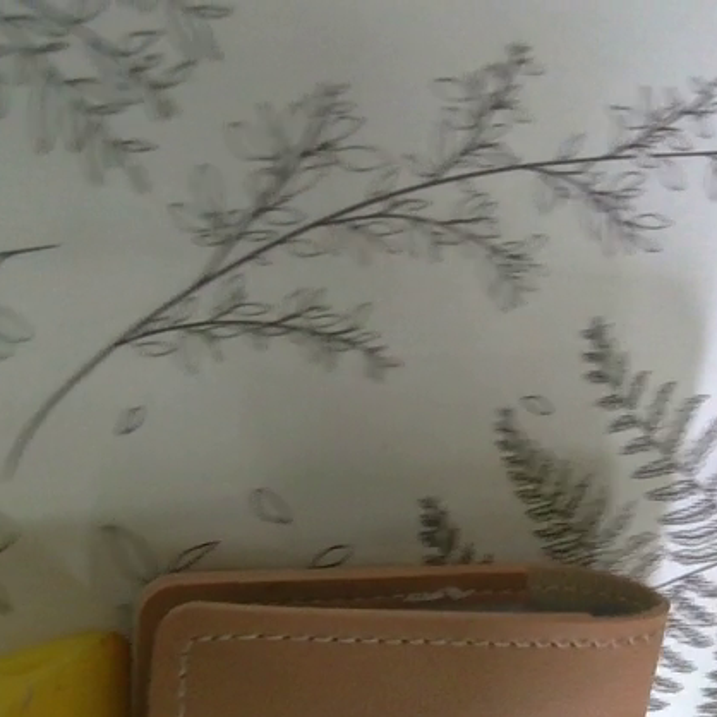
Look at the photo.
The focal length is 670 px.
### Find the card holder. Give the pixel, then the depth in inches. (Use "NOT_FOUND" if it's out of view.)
(398, 704), 3 in

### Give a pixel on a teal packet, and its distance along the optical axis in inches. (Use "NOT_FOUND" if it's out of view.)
NOT_FOUND

